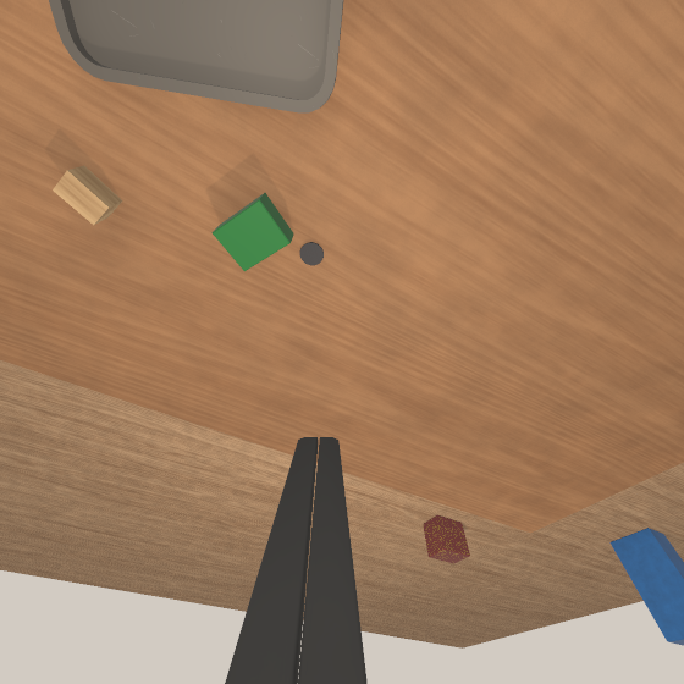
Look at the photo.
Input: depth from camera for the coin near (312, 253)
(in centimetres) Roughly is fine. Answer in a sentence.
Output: From where the picture was taken, the coin near (312, 253) is about 31 cm away.
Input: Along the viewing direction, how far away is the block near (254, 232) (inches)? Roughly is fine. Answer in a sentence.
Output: The block near (254, 232) lies at roughly 11 in from the camera.
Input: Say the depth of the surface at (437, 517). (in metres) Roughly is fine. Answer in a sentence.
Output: From where the picture was taken, the surface at (437, 517) is about 2.11 m away.
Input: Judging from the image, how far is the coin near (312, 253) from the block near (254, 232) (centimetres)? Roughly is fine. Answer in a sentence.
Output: The actual distance between the coin near (312, 253) and the block near (254, 232) is close to 6 cm.
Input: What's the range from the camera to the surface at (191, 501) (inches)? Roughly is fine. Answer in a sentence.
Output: Along the camera's viewing axis, the surface at (191, 501) is 82 in out.
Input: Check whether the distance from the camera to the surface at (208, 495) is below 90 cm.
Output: No.
